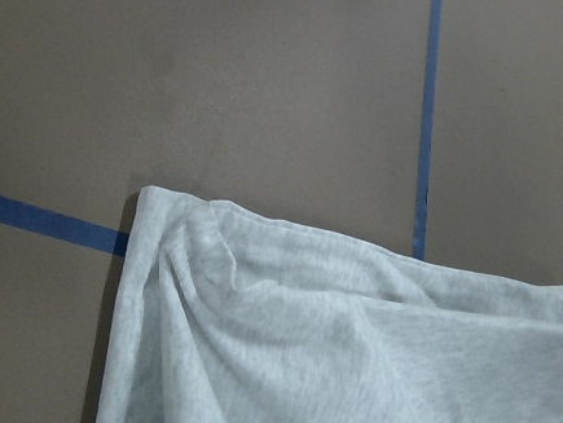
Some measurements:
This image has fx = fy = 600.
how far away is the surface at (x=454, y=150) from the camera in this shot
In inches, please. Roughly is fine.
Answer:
approx. 15in
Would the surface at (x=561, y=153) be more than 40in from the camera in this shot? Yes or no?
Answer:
no
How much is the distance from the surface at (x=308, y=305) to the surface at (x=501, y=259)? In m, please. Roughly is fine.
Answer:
approx. 0.19m
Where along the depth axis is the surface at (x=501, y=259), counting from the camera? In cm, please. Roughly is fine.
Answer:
approx. 40cm
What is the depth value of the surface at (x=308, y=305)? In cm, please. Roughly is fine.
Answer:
approx. 26cm
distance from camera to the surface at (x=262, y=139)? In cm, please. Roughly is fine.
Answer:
approx. 30cm
